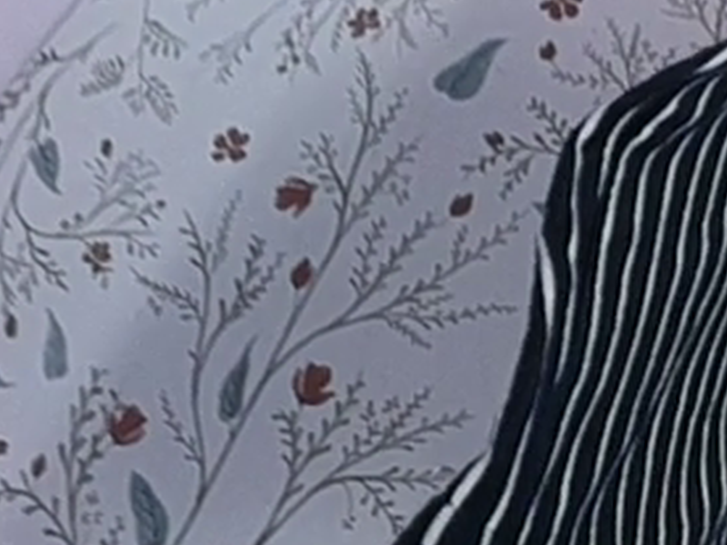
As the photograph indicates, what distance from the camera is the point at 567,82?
0.32m

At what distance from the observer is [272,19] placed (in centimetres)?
37.4

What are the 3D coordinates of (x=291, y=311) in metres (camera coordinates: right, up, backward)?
(-0.025, -0.014, -0.316)

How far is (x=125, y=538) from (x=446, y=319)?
0.450ft

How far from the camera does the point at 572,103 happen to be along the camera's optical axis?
31.2 cm

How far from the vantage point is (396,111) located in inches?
13.17

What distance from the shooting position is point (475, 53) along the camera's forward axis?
333mm

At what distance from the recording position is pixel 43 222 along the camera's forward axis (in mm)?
372

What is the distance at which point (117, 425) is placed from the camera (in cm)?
32.2

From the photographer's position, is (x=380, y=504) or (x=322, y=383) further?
(x=322, y=383)

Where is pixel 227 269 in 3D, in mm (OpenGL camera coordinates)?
(-50, 1, -332)

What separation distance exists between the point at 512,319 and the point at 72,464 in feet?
0.56

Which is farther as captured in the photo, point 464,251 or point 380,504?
point 464,251

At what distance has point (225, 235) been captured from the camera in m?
0.34

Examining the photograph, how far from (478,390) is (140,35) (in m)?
0.23

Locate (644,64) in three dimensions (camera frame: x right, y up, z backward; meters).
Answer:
(0.101, 0.075, -0.308)

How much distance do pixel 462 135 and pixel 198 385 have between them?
0.13m

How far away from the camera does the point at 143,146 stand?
369 mm

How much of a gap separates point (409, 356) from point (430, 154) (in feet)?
0.25

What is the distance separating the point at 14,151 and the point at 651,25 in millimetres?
285
